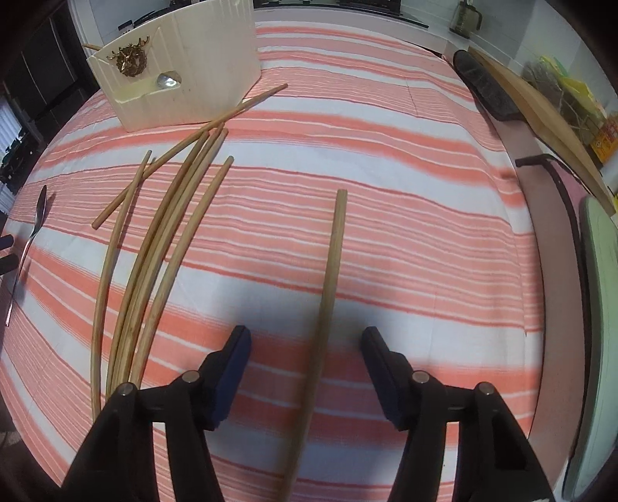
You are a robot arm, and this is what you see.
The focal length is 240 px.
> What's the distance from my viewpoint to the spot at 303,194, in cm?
That's 15.1 cm.
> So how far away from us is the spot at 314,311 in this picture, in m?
Around 0.126 m.
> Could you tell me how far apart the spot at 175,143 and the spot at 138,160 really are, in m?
Close to 0.043 m.
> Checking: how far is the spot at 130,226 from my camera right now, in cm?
Depth: 14.6 cm.
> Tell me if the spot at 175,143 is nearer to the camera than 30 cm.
Yes
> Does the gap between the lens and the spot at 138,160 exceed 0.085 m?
Yes
